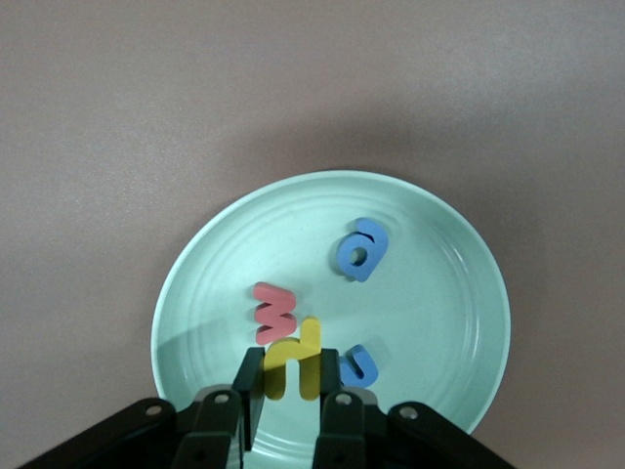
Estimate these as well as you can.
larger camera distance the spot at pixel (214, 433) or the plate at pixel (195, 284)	The plate at pixel (195, 284)
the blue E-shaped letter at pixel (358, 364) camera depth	23cm
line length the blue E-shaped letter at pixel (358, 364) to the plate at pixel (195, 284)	11cm
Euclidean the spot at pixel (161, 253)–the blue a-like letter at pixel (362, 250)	12cm
